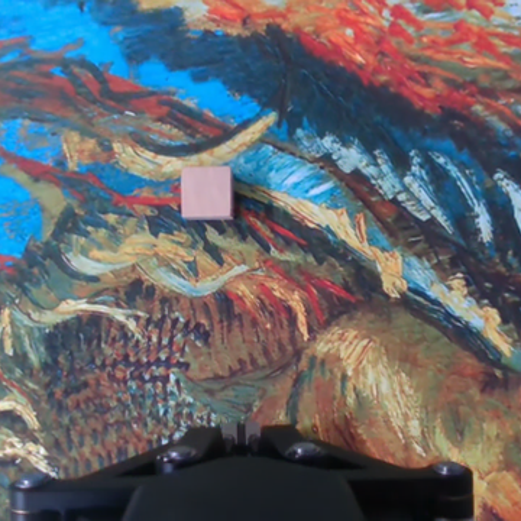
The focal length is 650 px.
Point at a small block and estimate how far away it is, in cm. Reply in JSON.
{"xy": [206, 180], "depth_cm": 38.3}
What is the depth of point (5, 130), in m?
0.414
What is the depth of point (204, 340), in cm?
41.0
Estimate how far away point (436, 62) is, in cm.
40.7
